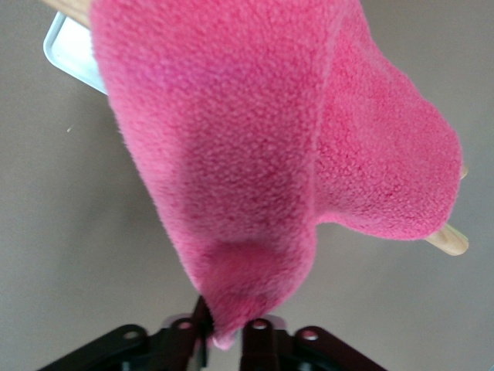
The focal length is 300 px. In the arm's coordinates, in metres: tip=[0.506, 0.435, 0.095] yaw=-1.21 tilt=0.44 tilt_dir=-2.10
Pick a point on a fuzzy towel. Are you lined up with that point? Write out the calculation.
Fuzzy towel: pixel (270, 124)
Going straight down, the gripper lands at: (202, 216)
Error right in the image ≈ 0.012 m
Error up in the image ≈ 0.102 m
Image right, in the arm's axes = (cos(yaw), sin(yaw)) = (cos(-1.21), sin(-1.21)) = (0.353, -0.936)
Image up, in the arm's axes = (-sin(yaw), cos(yaw)) = (0.936, 0.353)
Move = error right · image right + error up · image up = 0.012 · (0.353, -0.936) + 0.102 · (0.936, 0.353) = (0.100, 0.025) m
Target = tip + move = (0.506, 0.435) + (0.100, 0.025) = (0.606, 0.460) m
Distance to move = √(0.100² + 0.025²) = 0.103 m
Lined up (within 0.02 m)? 0.103 ≥ 0.02, so no
